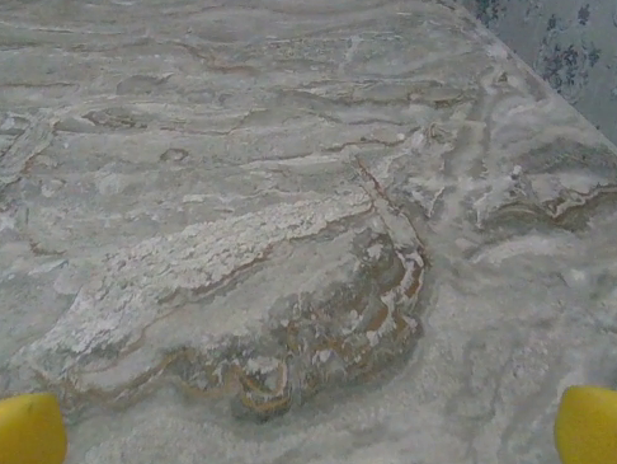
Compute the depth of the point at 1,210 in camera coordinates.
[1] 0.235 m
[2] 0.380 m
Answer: 1
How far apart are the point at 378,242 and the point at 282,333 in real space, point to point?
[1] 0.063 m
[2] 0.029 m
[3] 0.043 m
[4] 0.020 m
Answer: 1
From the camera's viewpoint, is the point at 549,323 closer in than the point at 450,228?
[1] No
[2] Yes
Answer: 2
